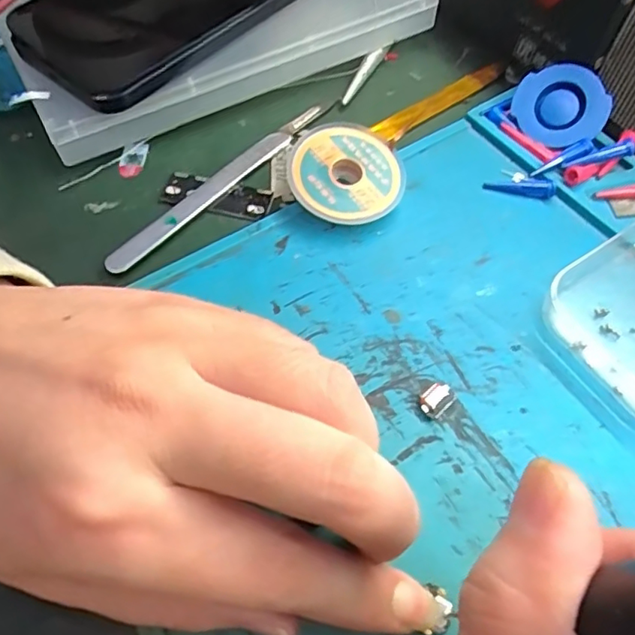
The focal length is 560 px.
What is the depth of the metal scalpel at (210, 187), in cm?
23.0
